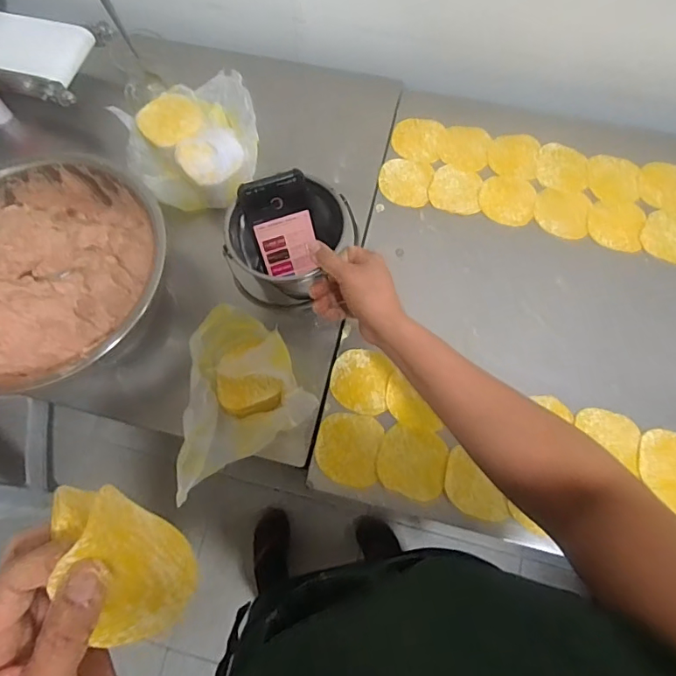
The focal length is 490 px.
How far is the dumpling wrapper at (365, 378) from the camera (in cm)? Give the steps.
Endpoints: (361, 348), (361, 414)
True span ≈ 8.2 cm
Span in pixels = 414 − 348 = 66 px
Distance from the camera = focal length × true span ÷ span in pixels = 490 × 8.2 ÷ 66 = 60.9 cm
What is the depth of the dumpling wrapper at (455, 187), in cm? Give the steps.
Endpoints: (428, 190), (480, 189)
True span ≈ 7.6 cm
Span in pixels = √((480 − 428)² + (190 − 189)²) = 52 px
Distance from the camera = focal length × true span ÷ span in pixels = 490 × 7.6 ÷ 52 = 71.6 cm
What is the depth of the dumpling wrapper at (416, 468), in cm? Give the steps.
Endpoints: (377, 455), (445, 473)
True span ≈ 8.1 cm
Span in pixels = √((445 − 377)² + (473 − 455)²) = 70 px
Distance from the camera = focal length × true span ÷ span in pixels = 490 × 8.1 ÷ 70 = 56.7 cm
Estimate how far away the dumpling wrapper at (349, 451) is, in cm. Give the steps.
Endpoints: (348, 412), (348, 488)
True span ≈ 8.9 cm
Span in pixels = 488 − 412 = 76 px
Distance from the camera = focal length × true span ÷ span in pixels = 490 × 8.9 ÷ 76 = 57.4 cm
